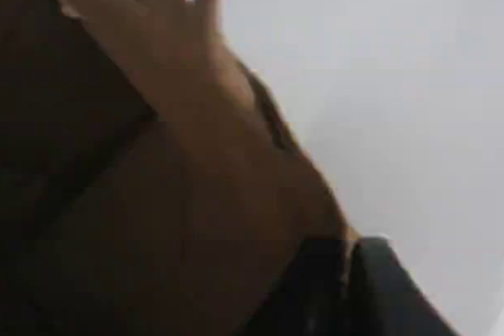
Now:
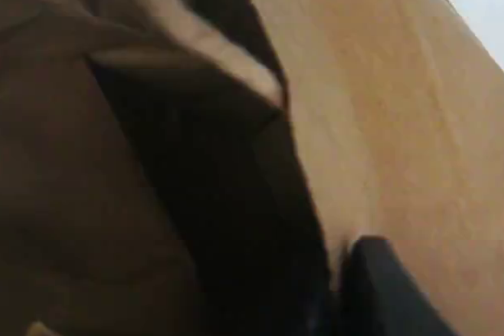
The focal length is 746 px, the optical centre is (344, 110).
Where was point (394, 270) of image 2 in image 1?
on the gripper
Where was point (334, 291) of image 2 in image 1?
on the gripper
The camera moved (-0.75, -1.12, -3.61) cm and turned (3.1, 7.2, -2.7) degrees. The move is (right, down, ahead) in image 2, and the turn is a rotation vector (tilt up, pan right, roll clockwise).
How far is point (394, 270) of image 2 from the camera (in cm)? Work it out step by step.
In image 1: it moves with the camera, so can't triangulate
Depth by eye ~ 10.2 cm
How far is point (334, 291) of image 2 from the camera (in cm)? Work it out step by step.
In image 1: it moves with the camera, so can't triangulate
Depth by eye ~ 9.9 cm
